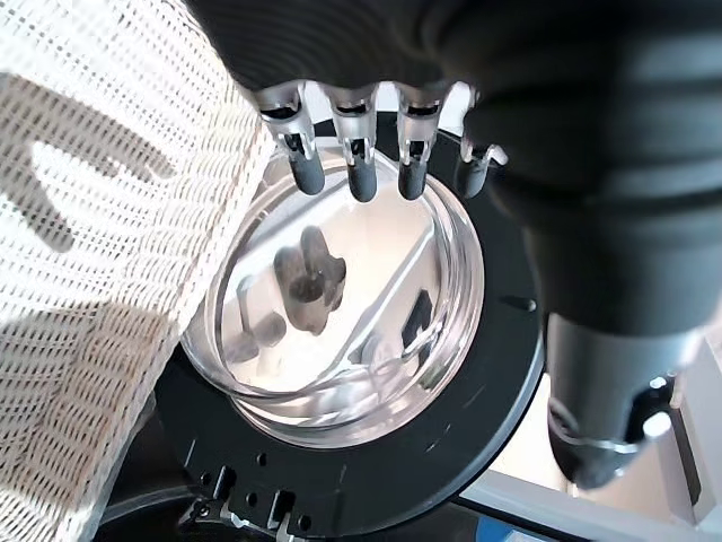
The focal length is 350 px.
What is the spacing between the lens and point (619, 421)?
0.232ft

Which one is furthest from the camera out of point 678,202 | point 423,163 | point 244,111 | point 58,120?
point 244,111

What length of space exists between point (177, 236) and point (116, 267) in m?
0.05

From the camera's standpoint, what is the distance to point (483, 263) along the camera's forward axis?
0.987ft

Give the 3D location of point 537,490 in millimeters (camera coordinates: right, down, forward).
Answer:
(135, 159, 283)

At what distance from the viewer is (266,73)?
0.08 metres

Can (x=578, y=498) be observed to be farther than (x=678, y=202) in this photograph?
Yes

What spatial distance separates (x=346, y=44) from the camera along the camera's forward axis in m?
0.07

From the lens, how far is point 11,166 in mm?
218

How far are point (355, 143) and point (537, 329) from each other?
20.9 cm

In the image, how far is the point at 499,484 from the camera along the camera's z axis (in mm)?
286

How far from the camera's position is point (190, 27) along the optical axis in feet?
0.93

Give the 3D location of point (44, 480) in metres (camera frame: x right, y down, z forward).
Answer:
(-0.244, 0.143, 0.264)

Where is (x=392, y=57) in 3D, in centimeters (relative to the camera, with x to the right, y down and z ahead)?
(0.4, -4.5, 6.8)

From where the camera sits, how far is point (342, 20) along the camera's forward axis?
64 millimetres

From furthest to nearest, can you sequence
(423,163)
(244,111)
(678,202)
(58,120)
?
(244,111) → (58,120) → (423,163) → (678,202)

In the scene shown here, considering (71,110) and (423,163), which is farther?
(71,110)

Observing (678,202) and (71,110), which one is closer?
(678,202)

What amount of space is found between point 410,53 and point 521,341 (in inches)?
9.92

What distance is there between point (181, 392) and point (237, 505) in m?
0.12

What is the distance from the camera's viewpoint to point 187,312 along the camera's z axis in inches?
11.05

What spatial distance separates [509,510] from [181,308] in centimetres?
30.5

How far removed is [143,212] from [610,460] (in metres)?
0.34
